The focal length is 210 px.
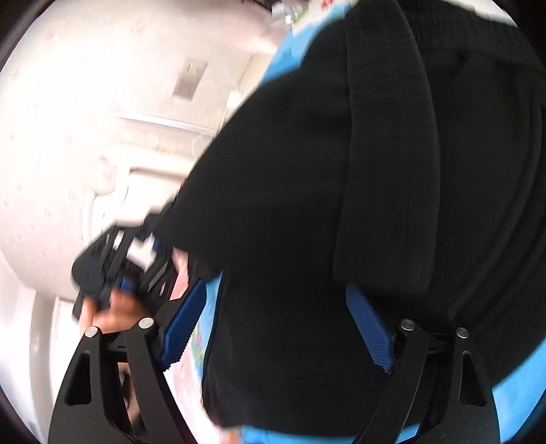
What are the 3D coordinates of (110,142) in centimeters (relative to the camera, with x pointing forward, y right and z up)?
(67.2, -73.1, 37.4)

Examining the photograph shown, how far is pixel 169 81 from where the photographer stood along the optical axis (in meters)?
0.60

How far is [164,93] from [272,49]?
459mm

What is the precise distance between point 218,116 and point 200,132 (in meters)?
0.10

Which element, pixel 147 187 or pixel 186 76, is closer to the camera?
pixel 186 76

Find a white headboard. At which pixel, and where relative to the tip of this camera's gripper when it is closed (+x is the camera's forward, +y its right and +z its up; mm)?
(113, 170), offset (643, -782, 308)

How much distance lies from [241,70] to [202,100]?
7.81 inches

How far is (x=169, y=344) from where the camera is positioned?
67 mm

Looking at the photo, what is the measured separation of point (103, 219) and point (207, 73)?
3.007ft

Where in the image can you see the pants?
(341, 204)

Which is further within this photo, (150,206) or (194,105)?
(150,206)

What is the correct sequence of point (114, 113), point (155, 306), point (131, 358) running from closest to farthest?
point (131, 358) < point (155, 306) < point (114, 113)

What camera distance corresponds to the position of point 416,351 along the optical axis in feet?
0.17

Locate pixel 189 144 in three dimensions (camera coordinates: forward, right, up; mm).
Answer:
(831, -377, 362)

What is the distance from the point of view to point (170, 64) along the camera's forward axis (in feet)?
1.79

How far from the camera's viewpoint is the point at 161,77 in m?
0.57

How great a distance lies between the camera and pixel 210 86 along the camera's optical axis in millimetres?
673

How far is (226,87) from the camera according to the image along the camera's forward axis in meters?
0.69

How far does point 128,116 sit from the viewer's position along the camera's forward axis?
627mm
